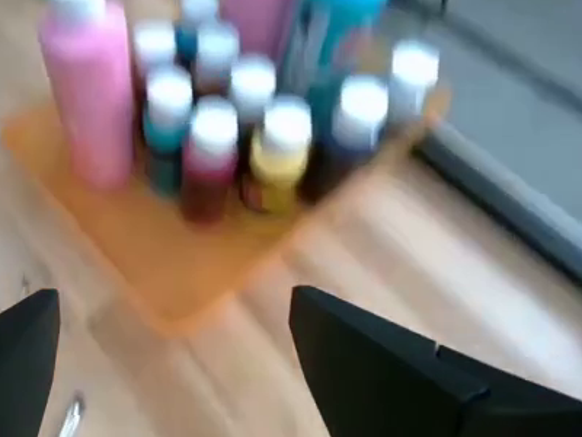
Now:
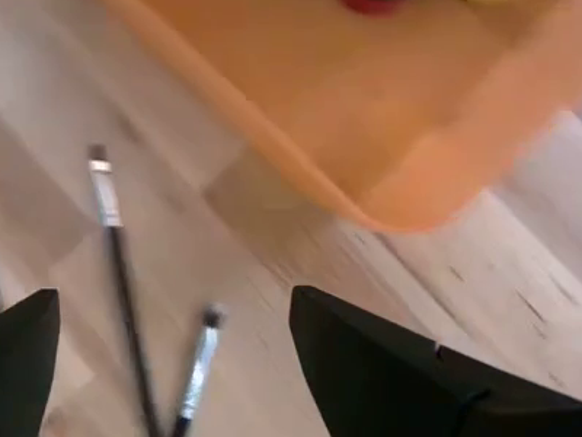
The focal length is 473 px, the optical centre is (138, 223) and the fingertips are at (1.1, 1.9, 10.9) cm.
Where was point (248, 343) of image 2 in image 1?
[101, 427]
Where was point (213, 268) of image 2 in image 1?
[84, 373]
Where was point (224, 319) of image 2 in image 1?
[85, 409]
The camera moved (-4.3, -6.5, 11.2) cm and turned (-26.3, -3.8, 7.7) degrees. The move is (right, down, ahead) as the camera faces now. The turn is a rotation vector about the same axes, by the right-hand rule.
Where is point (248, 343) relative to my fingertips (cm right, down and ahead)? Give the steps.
Same point in image 1: (101, 427)
Lens distortion: small
With the camera's turn undone = (101, 427) rotated by (26.3, 3.8, -7.7) degrees = (146, 200)
Disparity in y = 200 - 343 = -143 px
Pixels from centre = 200 - 223 = -23 px
Depth = (focal length * move down - pixels from centre * move ahead) / disparity = (473 * (-6.5) - (-23) * 11.2) / (-143) = (-3074.5 - (-257.6)) / (-143) = -2816.9 / (-143) = 19.7 cm
Right of the camera = (x - centre x) * depth / focal length = (248 - 138) * 19.7 / 473 = 4.6 cm
Down from the camera = (y - centre y) * depth / focal length = (343 - 223) * 19.7 / 473 = 5.0 cm
From the fingertips = (right, down, depth) - fingertips = (4.6, 5.0, 19.7) - (1.1, 1.9, 10.9) = (3.5, 3.1, 8.8) cm
If I closed now, would that point be between the fingertips? no
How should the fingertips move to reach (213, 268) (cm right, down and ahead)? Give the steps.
Same point in image 1: (84, 373)
Lens distortion: small
With the camera's turn undone = (84, 373) rotated by (26.3, 3.8, -7.7) degrees = (123, 155)
Disparity in y = 155 - 268 = -113 px
Pixels from centre = 155 - 223 = -68 px
Depth = (focal length * move down - pixels from centre * move ahead) / disparity = (473 * (-6.5) - (-68) * 11.2) / (-113) = (-3074.5 - (-761.6)) / (-113) = -2312.9 / (-113) = 20.5 cm
Right of the camera = (x - centre x) * depth / focal length = (213 - 138) * 20.5 / 473 = 3.3 cm
Down from the camera = (y - centre y) * depth / focal length = (268 - 223) * 20.5 / 473 = 2.0 cm
From the fingertips = (right, down, depth) - fingertips = (3.3, 2.0, 20.5) - (1.1, 1.9, 10.9) = (2.2, 0.1, 9.6) cm
If I closed now, would that point be between the fingertips? no
